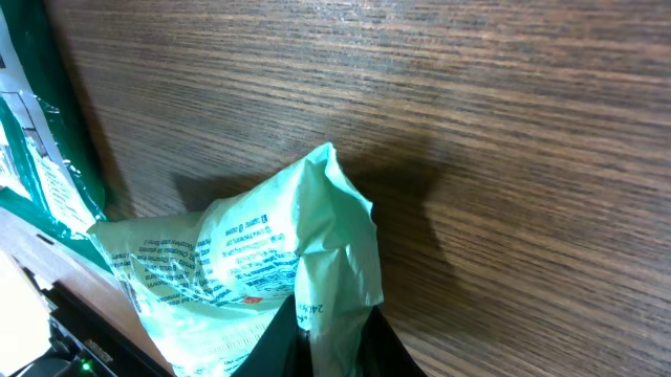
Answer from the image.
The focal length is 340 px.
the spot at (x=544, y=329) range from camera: 0.073 m
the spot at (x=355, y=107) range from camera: 0.072 m
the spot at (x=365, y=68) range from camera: 0.067 m
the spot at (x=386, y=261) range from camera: 0.089 m
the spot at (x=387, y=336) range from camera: 0.068 m
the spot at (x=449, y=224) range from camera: 0.074 m
